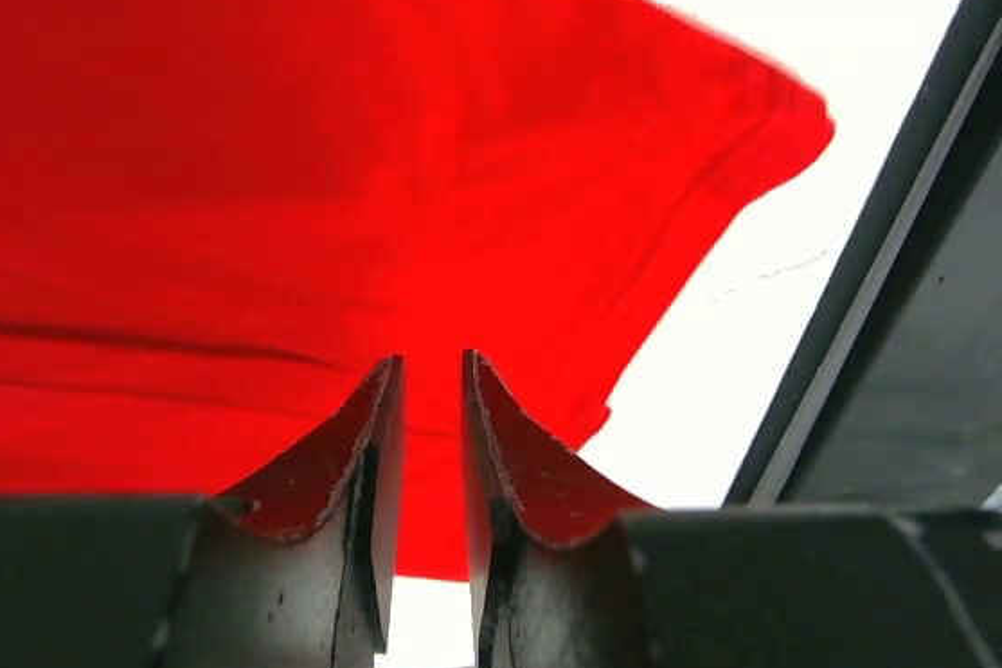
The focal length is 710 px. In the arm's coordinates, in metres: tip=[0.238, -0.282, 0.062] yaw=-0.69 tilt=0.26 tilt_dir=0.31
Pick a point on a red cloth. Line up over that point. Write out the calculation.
Red cloth: at (223, 125)
Going straight down, the gripper lands at: (401, 227)
Error right in the image ~ -0.040 m
Error up in the image ~ 0.034 m
Image right, in the arm's axes = (cos(yaw), sin(yaw)) = (cos(-0.69), sin(-0.69)) = (0.771, -0.637)
Image up, in the arm's axes = (-sin(yaw), cos(yaw)) = (0.637, 0.771)
Move = error right * image right + error up * image up = -0.040 * (0.771, -0.637) + 0.034 * (0.637, 0.771) = (-0.009, 0.052) m
Target = tip + move = (0.238, -0.282) + (-0.009, 0.052) = (0.229, -0.230) m
Length of the move = sqrt((-0.009)**2 + 0.052**2) = 0.053 m
Lined up already (within 0.02 m)? 0.053 >= 0.02, so no
